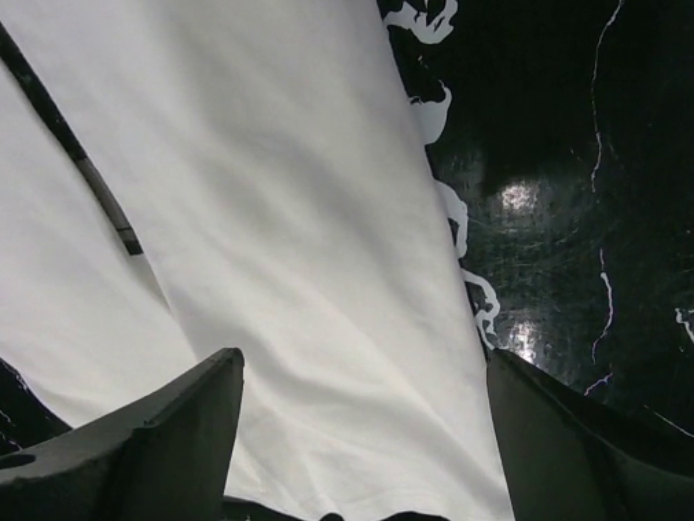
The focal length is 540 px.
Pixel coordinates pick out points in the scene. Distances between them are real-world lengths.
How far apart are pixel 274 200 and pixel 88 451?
131mm

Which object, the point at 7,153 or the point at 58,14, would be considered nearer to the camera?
the point at 58,14

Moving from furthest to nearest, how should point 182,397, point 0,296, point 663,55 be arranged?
point 0,296
point 663,55
point 182,397

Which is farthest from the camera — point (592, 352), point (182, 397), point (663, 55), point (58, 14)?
point (592, 352)

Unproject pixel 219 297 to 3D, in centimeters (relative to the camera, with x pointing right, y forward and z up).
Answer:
(-5.4, 23.2, -1.6)

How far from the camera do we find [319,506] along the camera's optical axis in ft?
0.952

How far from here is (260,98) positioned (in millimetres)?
179

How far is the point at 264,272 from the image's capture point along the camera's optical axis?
0.219 m

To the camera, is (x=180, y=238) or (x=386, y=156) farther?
(x=180, y=238)

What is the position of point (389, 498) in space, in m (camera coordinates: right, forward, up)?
(0.022, 0.272, -0.124)

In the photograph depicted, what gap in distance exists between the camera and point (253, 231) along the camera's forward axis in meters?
0.209

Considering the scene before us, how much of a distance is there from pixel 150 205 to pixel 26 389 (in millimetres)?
166

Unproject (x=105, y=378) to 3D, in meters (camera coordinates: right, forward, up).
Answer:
(-0.126, 0.281, -0.062)

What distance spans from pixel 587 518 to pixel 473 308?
0.431 ft

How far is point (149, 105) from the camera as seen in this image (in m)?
0.189

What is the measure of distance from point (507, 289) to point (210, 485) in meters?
0.128

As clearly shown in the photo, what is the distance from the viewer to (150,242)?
8.78 inches

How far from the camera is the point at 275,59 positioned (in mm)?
170

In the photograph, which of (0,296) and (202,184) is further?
(0,296)

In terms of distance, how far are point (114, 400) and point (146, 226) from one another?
0.122m

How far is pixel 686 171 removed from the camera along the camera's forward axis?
161mm

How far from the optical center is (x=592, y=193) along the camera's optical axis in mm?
172

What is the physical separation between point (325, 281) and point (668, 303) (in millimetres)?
128
